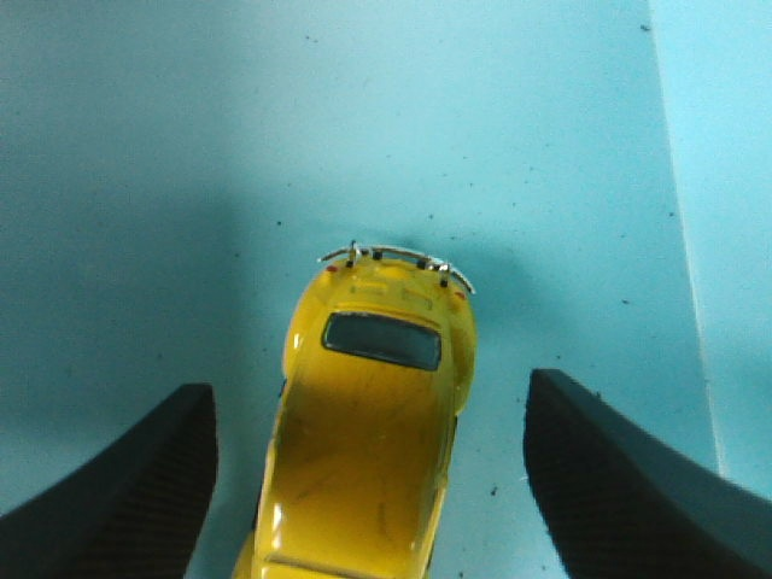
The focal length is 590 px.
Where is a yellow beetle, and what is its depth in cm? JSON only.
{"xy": [381, 337], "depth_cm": 13.4}
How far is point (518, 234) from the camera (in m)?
0.177
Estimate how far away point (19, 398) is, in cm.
17.4
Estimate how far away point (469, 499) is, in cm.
16.9
